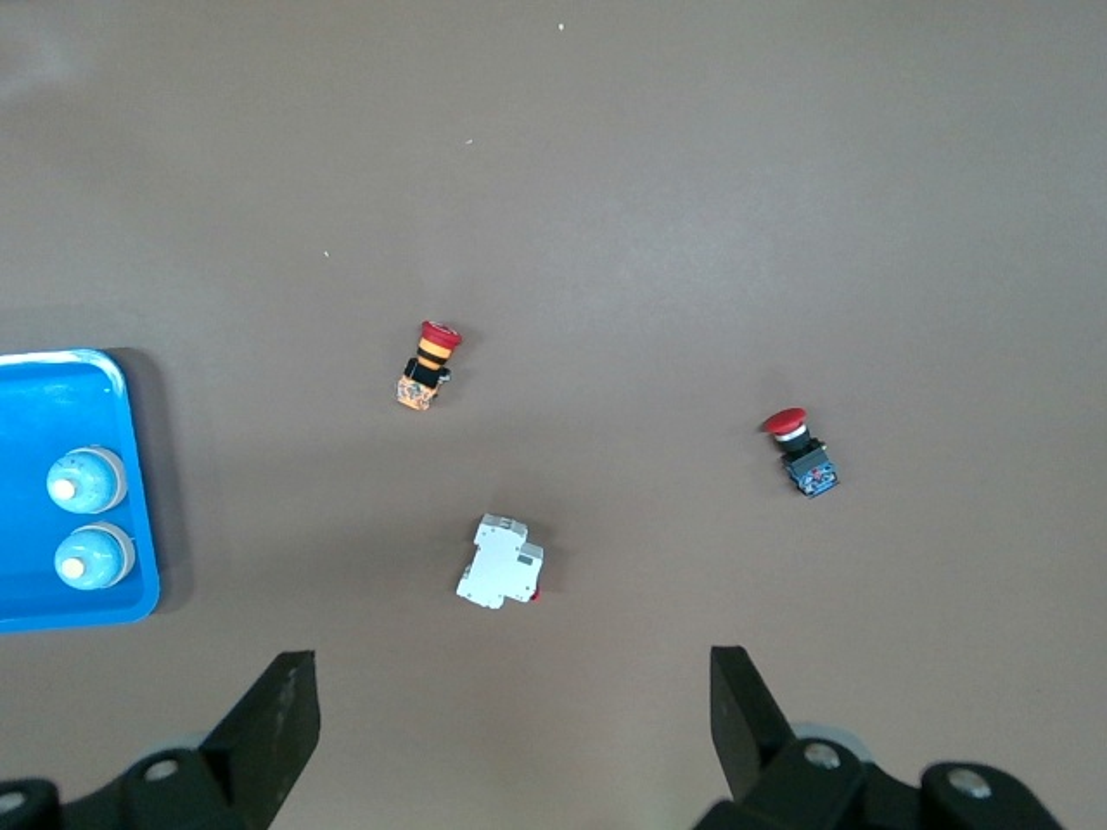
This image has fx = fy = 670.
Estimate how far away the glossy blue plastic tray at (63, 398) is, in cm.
64.3
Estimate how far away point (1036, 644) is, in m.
0.655
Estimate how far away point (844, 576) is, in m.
0.650
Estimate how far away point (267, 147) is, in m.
0.607
